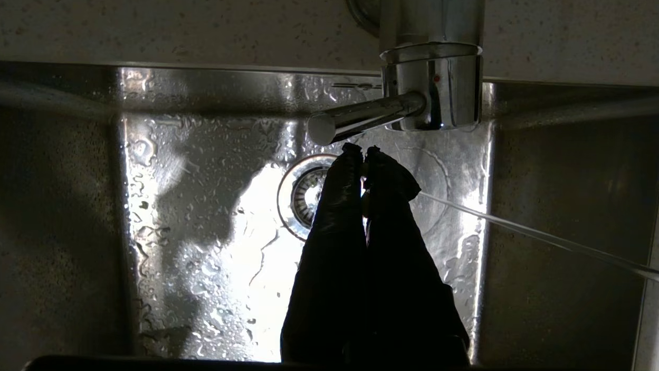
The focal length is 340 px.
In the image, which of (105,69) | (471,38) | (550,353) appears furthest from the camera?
(550,353)

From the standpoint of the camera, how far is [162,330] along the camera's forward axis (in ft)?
1.41

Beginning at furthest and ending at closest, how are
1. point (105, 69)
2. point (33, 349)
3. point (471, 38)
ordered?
point (33, 349) → point (105, 69) → point (471, 38)

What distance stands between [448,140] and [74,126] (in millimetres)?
426

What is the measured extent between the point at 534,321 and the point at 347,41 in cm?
40.5

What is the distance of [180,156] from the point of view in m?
0.40

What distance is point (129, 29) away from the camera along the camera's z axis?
19.1cm

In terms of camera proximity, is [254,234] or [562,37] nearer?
[562,37]

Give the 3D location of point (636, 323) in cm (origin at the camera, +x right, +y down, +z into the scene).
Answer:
(27.9, 12.6, 31.2)

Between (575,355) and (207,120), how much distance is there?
485 millimetres

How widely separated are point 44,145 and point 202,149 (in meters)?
0.15

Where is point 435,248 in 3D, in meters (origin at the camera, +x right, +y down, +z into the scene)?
(0.151, 0.091, 0.492)

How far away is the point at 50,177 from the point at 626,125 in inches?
20.17

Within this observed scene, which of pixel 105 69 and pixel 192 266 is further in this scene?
pixel 192 266

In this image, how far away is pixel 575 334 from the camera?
1.202ft

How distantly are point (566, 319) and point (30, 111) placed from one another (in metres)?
0.54

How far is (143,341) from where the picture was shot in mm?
427

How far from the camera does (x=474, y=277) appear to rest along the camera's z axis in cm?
50.6

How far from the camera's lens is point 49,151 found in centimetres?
29.0

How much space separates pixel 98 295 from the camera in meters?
0.36

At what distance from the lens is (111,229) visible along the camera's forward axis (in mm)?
380

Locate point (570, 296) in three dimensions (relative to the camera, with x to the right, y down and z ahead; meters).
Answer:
(0.262, 0.121, 0.371)

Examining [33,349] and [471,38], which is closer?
[471,38]
